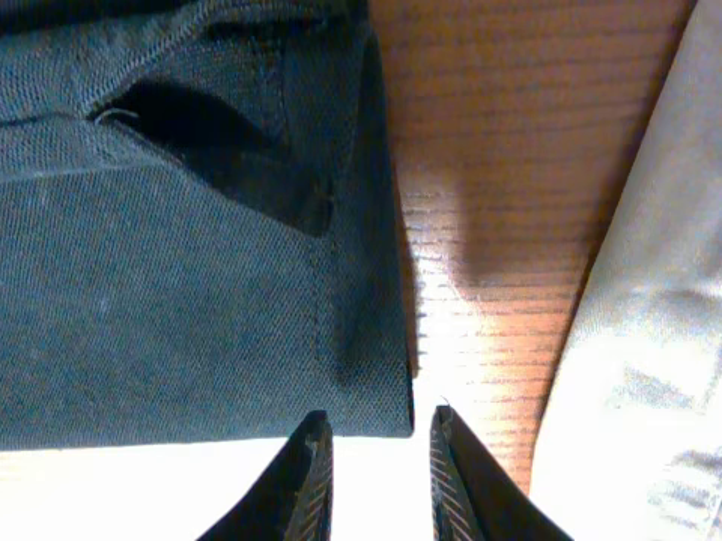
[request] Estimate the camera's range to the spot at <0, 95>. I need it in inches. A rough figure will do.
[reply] Its depth is about 4 inches.
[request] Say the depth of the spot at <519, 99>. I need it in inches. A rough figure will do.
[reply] Approximately 4 inches.
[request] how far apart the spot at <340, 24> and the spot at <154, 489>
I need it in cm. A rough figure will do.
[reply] That's roughly 15 centimetres.
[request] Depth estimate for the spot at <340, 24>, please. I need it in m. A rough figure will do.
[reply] Maybe 0.09 metres.
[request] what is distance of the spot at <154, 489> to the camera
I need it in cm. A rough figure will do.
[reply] The camera is 16 centimetres from the spot at <154, 489>.
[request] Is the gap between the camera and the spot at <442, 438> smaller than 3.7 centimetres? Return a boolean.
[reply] false
